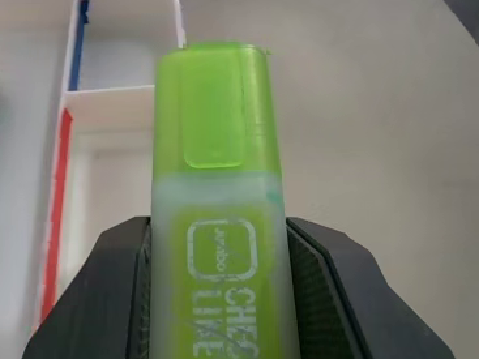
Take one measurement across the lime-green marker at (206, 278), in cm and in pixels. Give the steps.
True size ~ 2.3 cm
Opposite edges: (152, 278), (290, 278)
Size in pixels = 290 - 152 = 138 px
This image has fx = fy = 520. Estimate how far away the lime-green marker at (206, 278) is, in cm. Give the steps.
Distance = focal length * true size / size in pixels = 520 * 2.3 / 138 = 8.7 cm
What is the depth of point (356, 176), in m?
0.150
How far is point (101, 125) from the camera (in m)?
0.157
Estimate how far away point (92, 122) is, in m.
0.157
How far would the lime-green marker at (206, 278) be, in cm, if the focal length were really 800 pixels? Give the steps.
Distance = focal length * true size / size in pixels = 800 * 2.3 / 138 = 13.3 cm
